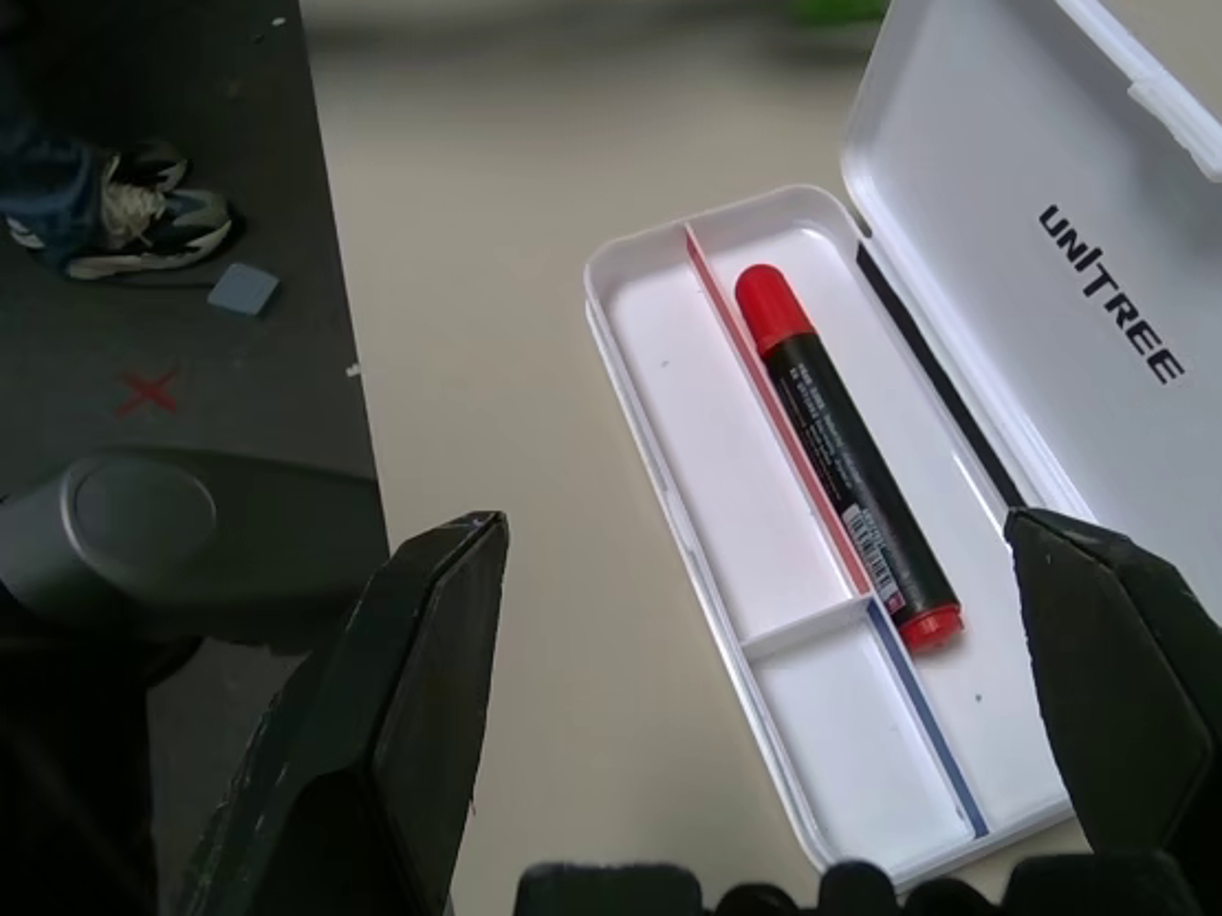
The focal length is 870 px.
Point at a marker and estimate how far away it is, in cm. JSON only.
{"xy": [912, 586], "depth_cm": 20.8}
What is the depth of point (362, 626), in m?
0.091
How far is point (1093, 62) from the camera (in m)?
0.182
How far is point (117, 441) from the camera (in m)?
1.156
